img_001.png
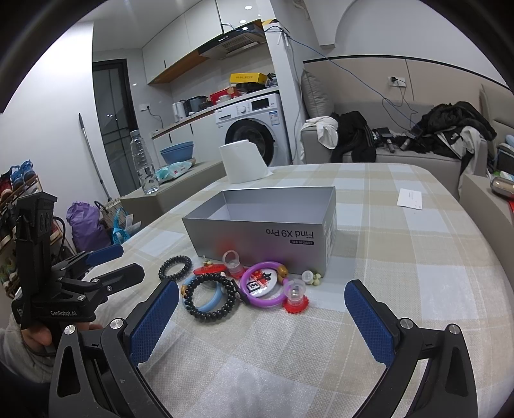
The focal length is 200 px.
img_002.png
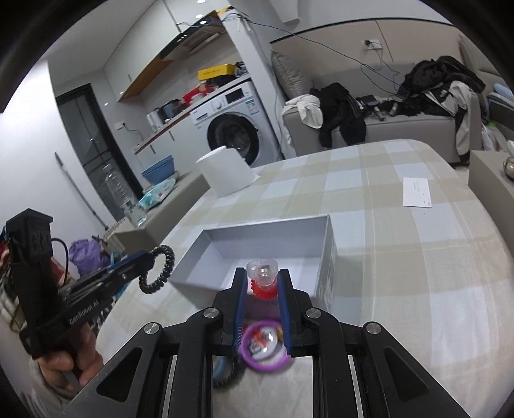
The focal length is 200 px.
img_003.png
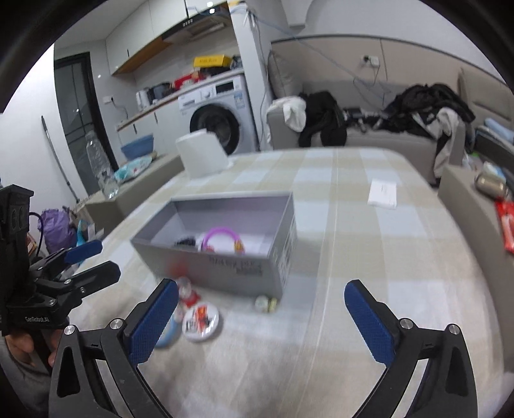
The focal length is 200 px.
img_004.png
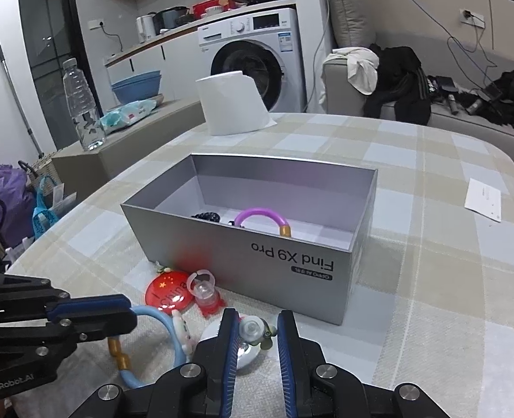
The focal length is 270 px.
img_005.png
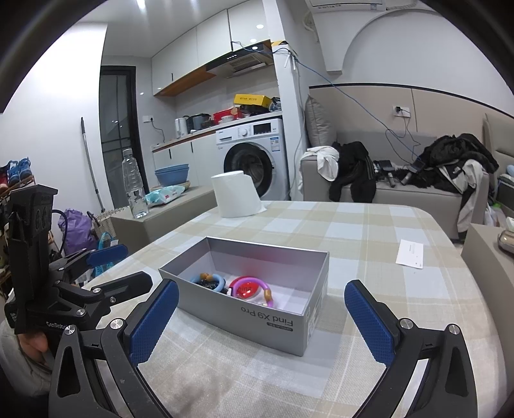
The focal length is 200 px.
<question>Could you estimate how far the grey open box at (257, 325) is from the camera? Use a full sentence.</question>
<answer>The grey open box at (257, 325) sits 16.1 cm from the camera.</answer>
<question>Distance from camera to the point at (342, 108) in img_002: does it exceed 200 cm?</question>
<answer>No.</answer>
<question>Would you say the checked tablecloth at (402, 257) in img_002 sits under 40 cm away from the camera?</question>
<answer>Yes.</answer>
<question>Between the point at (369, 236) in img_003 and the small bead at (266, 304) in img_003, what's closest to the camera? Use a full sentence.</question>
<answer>Of the point at (369, 236) in img_003 and the small bead at (266, 304) in img_003, the lower depth value goes to the small bead at (266, 304) in img_003.</answer>
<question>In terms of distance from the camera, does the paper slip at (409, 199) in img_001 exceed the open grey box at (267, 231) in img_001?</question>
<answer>Yes.</answer>
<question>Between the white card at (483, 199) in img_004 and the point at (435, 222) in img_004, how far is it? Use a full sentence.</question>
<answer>The actual distance between the point at (435, 222) in img_004 and the white card at (483, 199) in img_004 is close to 10.1 cm.</answer>
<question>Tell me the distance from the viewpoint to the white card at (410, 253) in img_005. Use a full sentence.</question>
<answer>The camera sees the white card at (410, 253) in img_005 at a depth of 26.9 cm.</answer>
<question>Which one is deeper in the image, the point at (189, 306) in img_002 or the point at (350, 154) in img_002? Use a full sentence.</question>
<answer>Between the point at (350, 154) in img_002 and the point at (189, 306) in img_002, the greater distance from the camera belongs to the point at (350, 154) in img_002.</answer>
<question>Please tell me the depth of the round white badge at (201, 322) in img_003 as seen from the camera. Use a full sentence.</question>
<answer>The distance from the camera to the round white badge at (201, 322) in img_003 comes out to 16.6 cm.</answer>
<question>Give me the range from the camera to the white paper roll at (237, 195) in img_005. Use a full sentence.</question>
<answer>Measured from the camera, the white paper roll at (237, 195) in img_005 is 53.9 cm away.</answer>
